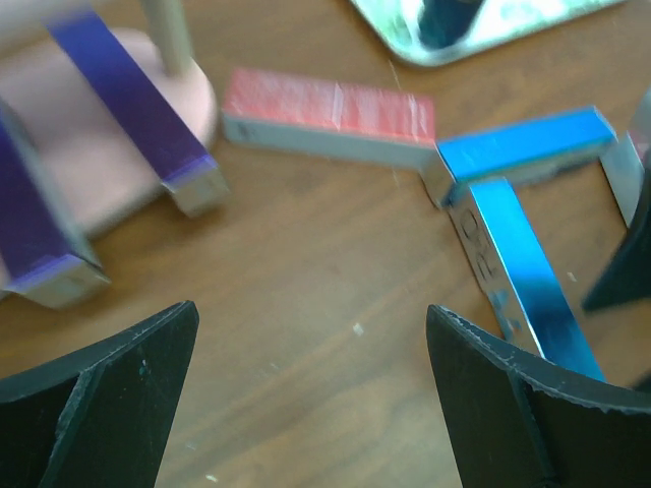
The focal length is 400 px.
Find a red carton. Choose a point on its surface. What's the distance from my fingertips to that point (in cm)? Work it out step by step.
Where the fingertips would meet: pixel (310, 312), depth ≈ 14.8 cm
Red carton: pixel (275, 111), depth ≈ 35.6 cm
Ahead = object depth - fingertip depth = 35.6 - 14.8 = 20.8 cm
Right of the fingertips ≈ -4.3 cm
Down from the fingertips ≈ -14.7 cm
Straight-line distance = sqrt(ahead^2 + right^2 + down^2) = sqrt(20.8^2 + (-4.3)^2 + (-14.7)^2) = 25.8 cm
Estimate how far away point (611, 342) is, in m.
0.352
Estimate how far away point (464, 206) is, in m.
0.354
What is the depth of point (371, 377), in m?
0.315
